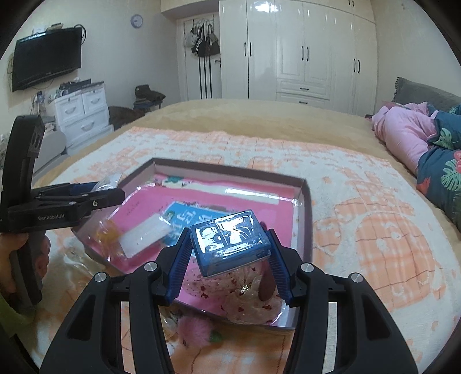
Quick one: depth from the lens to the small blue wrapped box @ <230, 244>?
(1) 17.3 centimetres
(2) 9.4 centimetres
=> 2
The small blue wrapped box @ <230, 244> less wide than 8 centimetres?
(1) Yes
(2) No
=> 1
